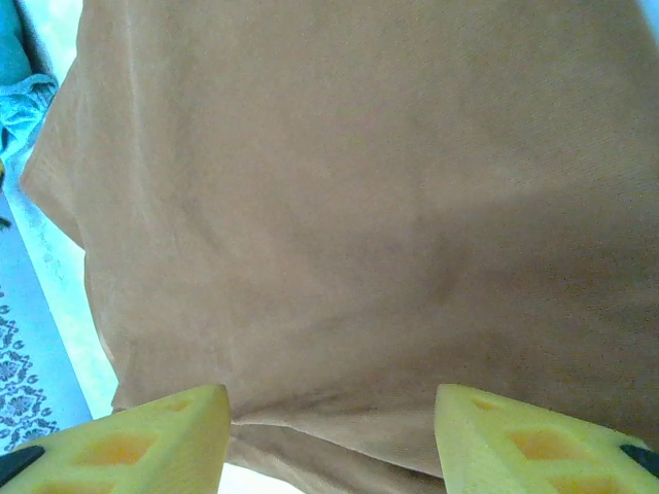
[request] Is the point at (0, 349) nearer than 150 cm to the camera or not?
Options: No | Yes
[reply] Yes
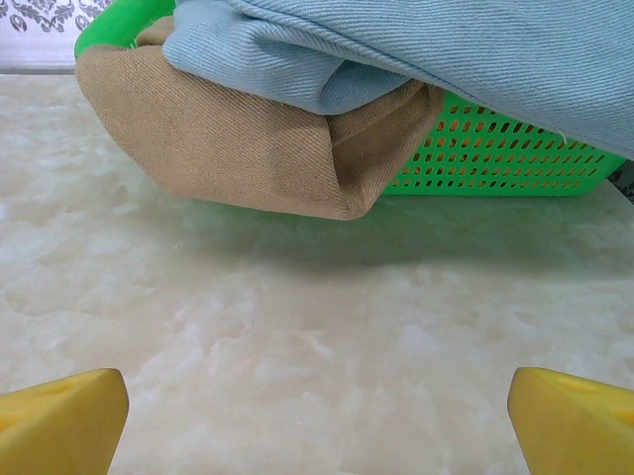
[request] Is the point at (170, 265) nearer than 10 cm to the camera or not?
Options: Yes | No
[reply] No
